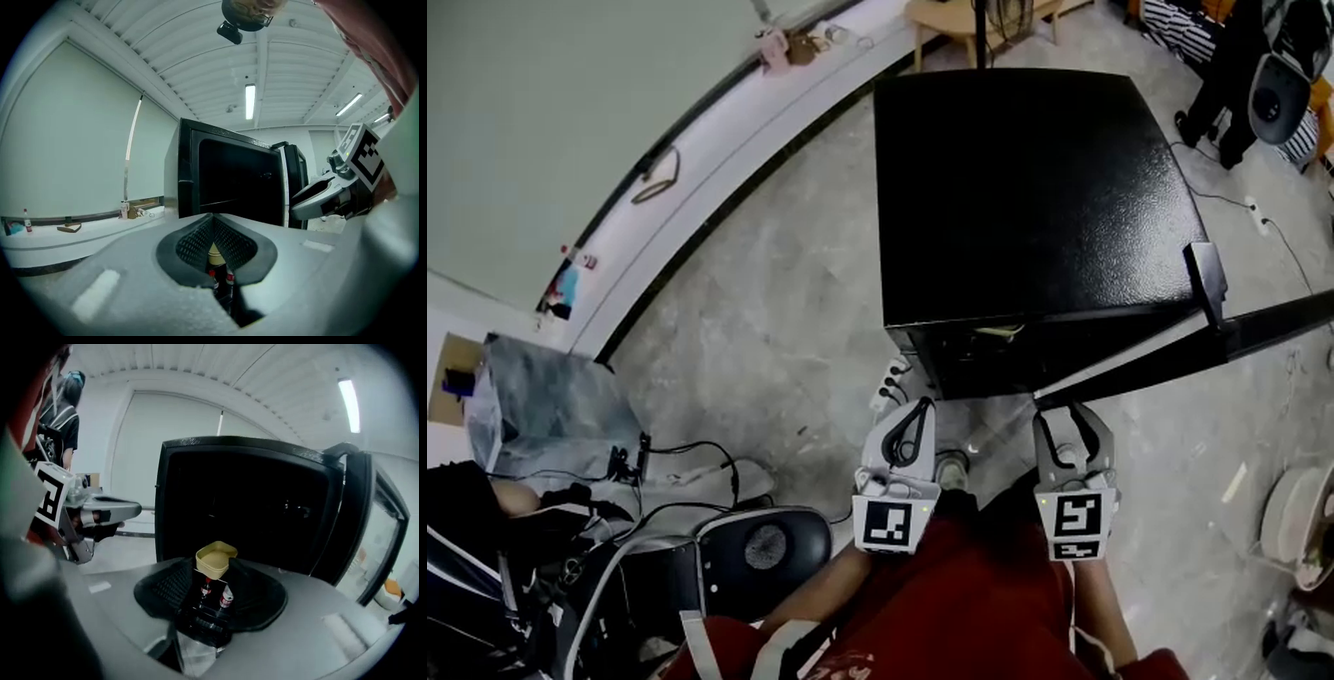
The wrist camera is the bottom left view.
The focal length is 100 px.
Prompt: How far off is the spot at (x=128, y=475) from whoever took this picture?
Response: Estimated at 127.3 centimeters.

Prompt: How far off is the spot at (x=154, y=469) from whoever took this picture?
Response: Estimated at 141.4 centimeters.

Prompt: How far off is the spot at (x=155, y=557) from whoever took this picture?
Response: Estimated at 108.9 centimeters.

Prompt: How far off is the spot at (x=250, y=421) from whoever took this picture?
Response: Estimated at 169.4 centimeters.

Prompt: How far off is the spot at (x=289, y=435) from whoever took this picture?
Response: Estimated at 186.4 centimeters.

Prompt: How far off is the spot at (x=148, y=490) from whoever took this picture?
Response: Estimated at 146.4 centimeters.

